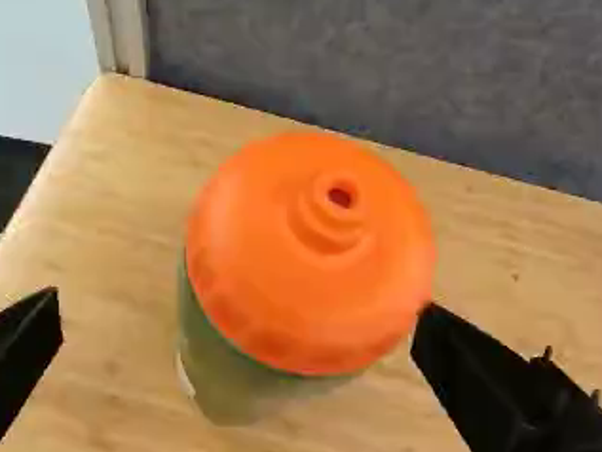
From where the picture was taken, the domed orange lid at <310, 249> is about 11.4 cm away.
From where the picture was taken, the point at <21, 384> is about 14.3 cm away.
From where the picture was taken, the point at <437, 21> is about 33.1 cm away.
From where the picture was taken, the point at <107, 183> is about 33.9 cm away.
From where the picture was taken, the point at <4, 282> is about 28.9 cm away.
